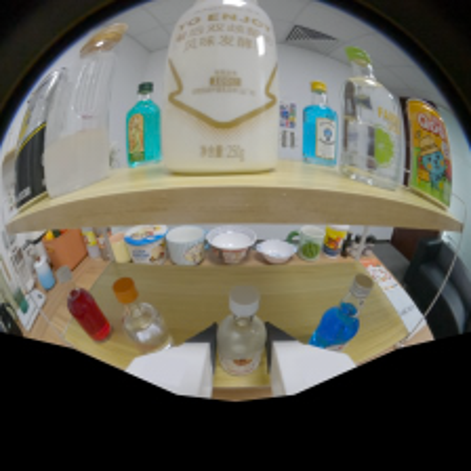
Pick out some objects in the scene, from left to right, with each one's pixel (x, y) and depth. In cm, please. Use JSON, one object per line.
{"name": "clear plastic bottle", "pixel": [104, 234], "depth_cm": 27.0}
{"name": "clear bottle with orange cap", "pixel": [141, 322], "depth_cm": 11.8}
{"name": "blue liquid bottle", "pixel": [144, 139], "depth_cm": 14.6}
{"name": "white mug", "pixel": [186, 244], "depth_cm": 50.0}
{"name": "white bowl", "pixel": [230, 242], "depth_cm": 57.8}
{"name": "white bowl", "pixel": [276, 251], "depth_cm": 60.0}
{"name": "blue liquid bottle", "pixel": [320, 123], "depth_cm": 13.4}
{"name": "blue liquid bottle", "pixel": [339, 324], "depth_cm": 12.2}

